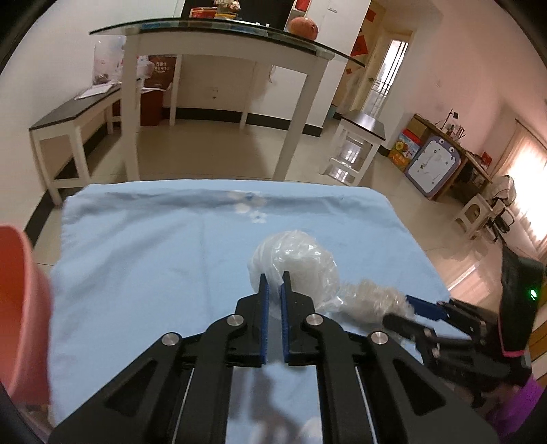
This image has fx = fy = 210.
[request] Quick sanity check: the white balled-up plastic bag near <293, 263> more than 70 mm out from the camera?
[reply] Yes
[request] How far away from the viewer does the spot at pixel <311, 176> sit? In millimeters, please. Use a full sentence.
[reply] From the viewpoint of this photo, the spot at pixel <311, 176> is 1381 mm away.
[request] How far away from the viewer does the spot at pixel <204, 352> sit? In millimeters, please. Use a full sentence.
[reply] Looking through the camera, the spot at pixel <204, 352> is about 59 mm away.
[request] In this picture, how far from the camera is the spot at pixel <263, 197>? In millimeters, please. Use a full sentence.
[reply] The spot at pixel <263, 197> appears at a camera distance of 269 mm.
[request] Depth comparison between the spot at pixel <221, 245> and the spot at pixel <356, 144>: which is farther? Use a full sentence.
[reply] Of the spot at pixel <221, 245> and the spot at pixel <356, 144>, the one with the larger depth is the spot at pixel <356, 144>.
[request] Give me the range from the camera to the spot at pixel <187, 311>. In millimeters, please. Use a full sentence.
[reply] The picture puts the spot at pixel <187, 311> at a depth of 159 mm.
